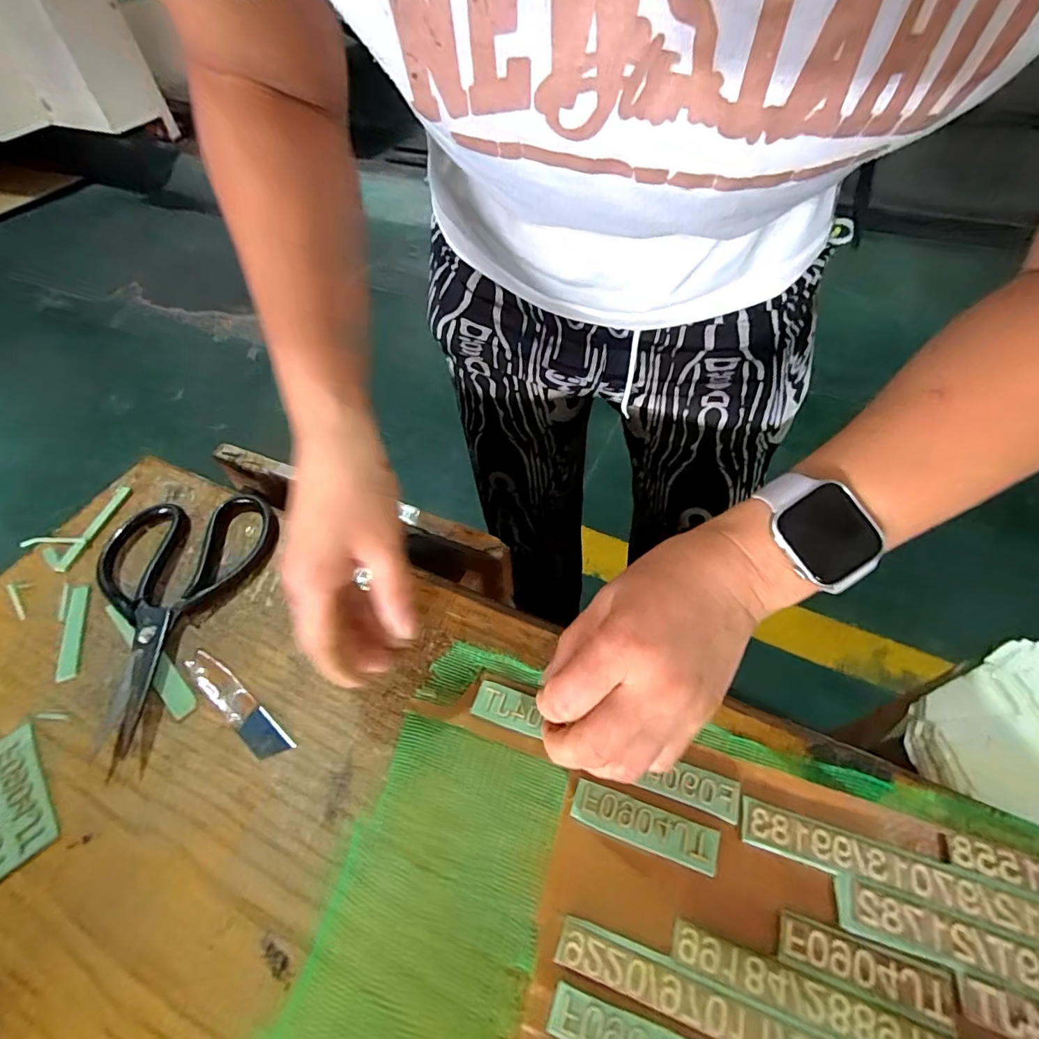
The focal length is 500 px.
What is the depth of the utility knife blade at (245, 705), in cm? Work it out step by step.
Edges: (192, 653), (280, 754)
Physical span ~ 8.1 cm
Span in pixels = sqrt((280 - 192)**2 + (754 - 653)**2) = 134 px
Depth = focal length * physical span / span in pixels = 500 * 8.1 / 134 = 30.2 cm
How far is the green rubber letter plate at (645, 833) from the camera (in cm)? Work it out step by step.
Edges: (572, 798), (717, 855)
Physical span ~ 8.0 cm
Span in pixels = sqrt((717 - 572)**2 + (855 - 798)**2) = 156 px
Depth = focal length * physical span / span in pixels = 500 * 8.0 / 156 = 25.6 cm
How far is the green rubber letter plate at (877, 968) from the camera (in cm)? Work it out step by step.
Edges: (780, 918), (956, 1016)
Physical span ~ 8.9 cm
Span in pixels = sqrt((956 - 780)**2 + (1016 - 918)**2) = 201 px
Depth = focal length * physical span / span in pixels = 500 * 8.9 / 201 = 22.1 cm
